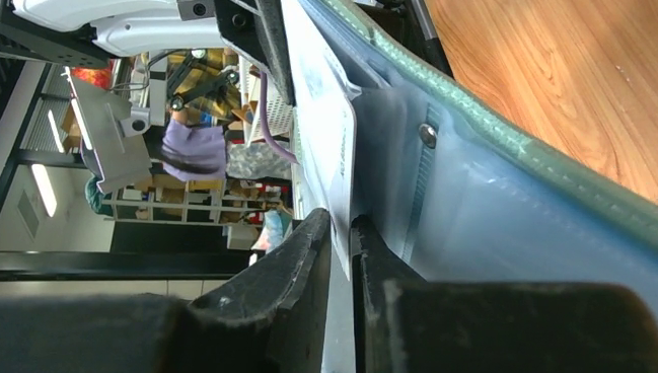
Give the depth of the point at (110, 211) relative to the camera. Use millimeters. approx. 5210 millimeters
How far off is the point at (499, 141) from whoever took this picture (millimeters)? approx. 91 millimeters
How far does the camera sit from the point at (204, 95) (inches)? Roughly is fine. approx. 61 inches
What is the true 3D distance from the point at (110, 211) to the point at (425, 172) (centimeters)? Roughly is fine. approx. 571 centimeters
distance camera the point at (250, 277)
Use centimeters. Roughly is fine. approx. 9 centimeters
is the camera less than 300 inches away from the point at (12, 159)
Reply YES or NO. YES
